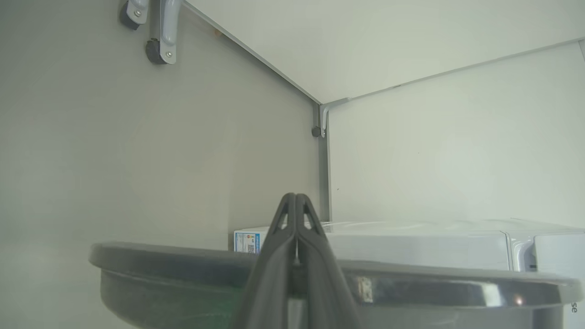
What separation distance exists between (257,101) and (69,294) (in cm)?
72.5

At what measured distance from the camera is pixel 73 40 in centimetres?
39.6

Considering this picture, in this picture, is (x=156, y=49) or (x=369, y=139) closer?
(x=156, y=49)

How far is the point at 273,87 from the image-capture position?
3.014 ft

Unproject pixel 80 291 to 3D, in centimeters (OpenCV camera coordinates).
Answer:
(-38.5, 21.1, 37.6)

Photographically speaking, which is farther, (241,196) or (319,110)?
(319,110)

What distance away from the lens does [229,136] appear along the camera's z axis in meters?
0.71

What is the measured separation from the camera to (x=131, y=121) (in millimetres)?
480

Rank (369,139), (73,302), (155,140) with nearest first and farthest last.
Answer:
1. (73,302)
2. (155,140)
3. (369,139)

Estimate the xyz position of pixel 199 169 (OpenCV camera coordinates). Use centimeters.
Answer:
(-26.0, -1.3, 60.9)

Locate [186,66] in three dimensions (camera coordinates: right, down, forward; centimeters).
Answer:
(-30.0, -30.2, 60.9)

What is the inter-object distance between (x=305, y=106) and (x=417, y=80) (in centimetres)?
50.7

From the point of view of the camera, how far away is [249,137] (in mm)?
778

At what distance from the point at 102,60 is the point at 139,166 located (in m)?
0.23

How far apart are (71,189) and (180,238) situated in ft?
0.79

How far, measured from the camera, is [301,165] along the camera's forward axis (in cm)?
102.6

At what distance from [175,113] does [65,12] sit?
0.27 metres

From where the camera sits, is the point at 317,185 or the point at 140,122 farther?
the point at 317,185

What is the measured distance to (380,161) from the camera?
986 mm

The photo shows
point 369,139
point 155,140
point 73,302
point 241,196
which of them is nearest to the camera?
point 73,302

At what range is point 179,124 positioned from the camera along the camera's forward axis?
1.886 feet

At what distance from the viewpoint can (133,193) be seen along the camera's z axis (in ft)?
1.55

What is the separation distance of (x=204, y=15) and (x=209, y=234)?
65.0 cm
